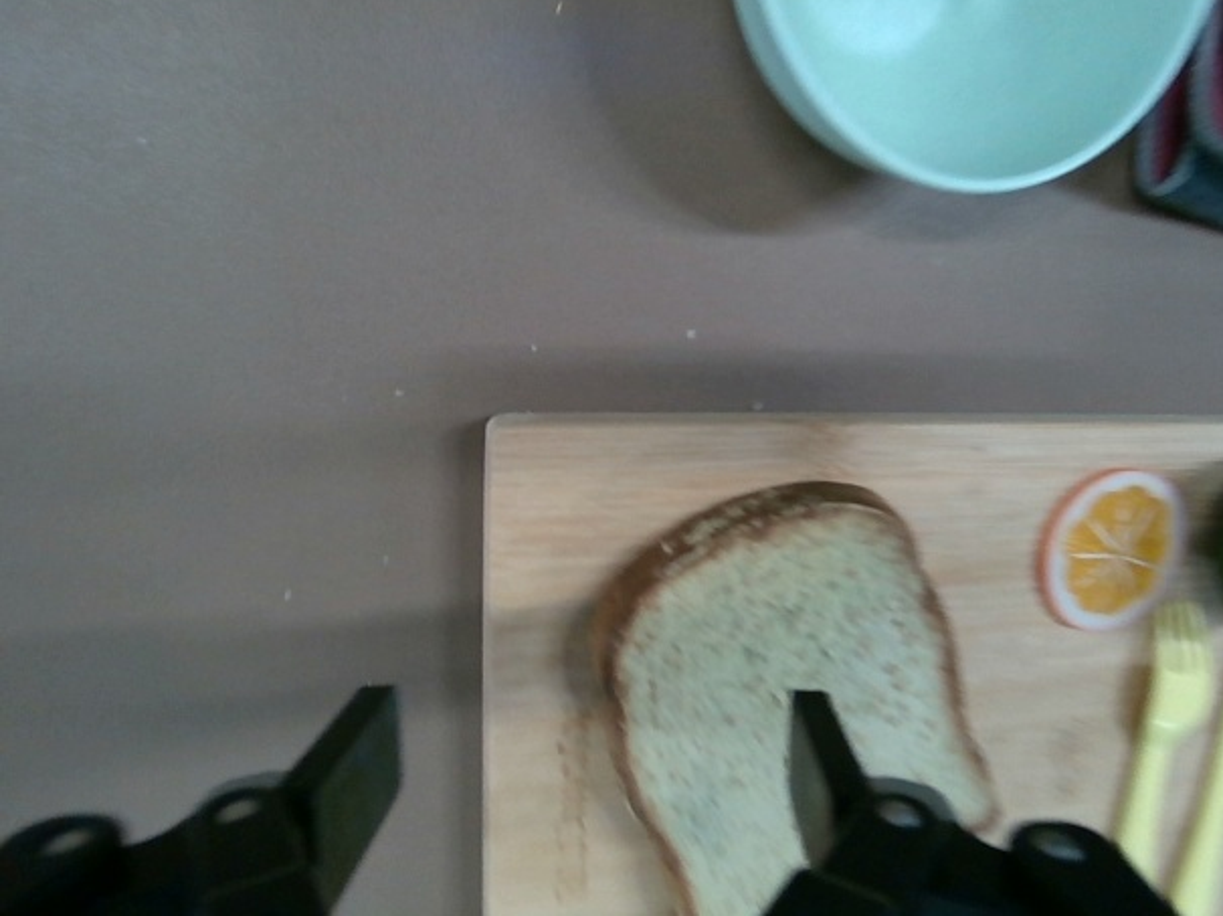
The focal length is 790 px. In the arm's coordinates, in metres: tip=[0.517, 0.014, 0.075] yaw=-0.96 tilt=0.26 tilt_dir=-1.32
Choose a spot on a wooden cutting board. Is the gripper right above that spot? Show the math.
Wooden cutting board: pixel (546, 611)
Spot straight below the gripper: (557, 595)
Offset right in the image ≈ -0.003 m
Offset up in the image ≈ -0.004 m
Image right, in the arm's axes = (cos(yaw), sin(yaw)) = (cos(-0.96), sin(-0.96)) = (0.574, -0.819)
Image up, in the arm's axes = (-sin(yaw), cos(yaw)) = (0.819, 0.574)
Move = offset right · image right + offset up · image up = -0.003 · (0.574, -0.819) + (-0.004) · (0.819, 0.574) = (-0.005, 0.000) m
Target = tip + move = (0.517, 0.014) + (-0.005, 0.000) = (0.512, 0.014) m
Length of the move = √((-0.005)² + 0.000²) = 0.005 m
Lined up (within 0.02 m)? 0.005 < 0.02, so yes
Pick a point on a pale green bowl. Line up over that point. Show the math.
Pale green bowl: pixel (969, 47)
Spot straight below the gripper: (557, 595)
Offset right in the image ≈ 0.120 m
Offset up in the image ≈ 0.154 m
Image right, in the arm's axes = (cos(yaw), sin(yaw)) = (cos(-0.96), sin(-0.96)) = (0.574, -0.819)
Image up, in the arm's axes = (-sin(yaw), cos(yaw)) = (0.819, 0.574)
Move = offset right · image right + offset up · image up = 0.120 · (0.574, -0.819) + 0.154 · (0.819, 0.574) = (0.195, -0.010) m
Target = tip + move = (0.517, 0.014) + (0.195, -0.010) = (0.712, 0.004) m
Length of the move = √(0.195² + (-0.010)²) = 0.195 m
Already lined up (within 0.02 m)? 0.195 ≥ 0.02, so no
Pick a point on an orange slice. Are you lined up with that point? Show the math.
Orange slice: pixel (1110, 551)
Spot straight below the gripper: (557, 595)
Offset right in the image ≈ 0.189 m
Offset up in the image ≈ -0.003 m
Image right, in the arm's axes = (cos(yaw), sin(yaw)) = (cos(-0.96), sin(-0.96)) = (0.574, -0.819)
Image up, in the arm's axes = (-sin(yaw), cos(yaw)) = (0.819, 0.574)
Move = offset right · image right + offset up · image up = 0.189 · (0.574, -0.819) + (-0.003) · (0.819, 0.574) = (0.106, -0.157) m
Target = tip + move = (0.517, 0.014) + (0.106, -0.157) = (0.623, -0.143) m
Length of the move = √(0.106² + (-0.157)²) = 0.189 m
Lined up (within 0.02 m)? 0.189 ≥ 0.02, so no
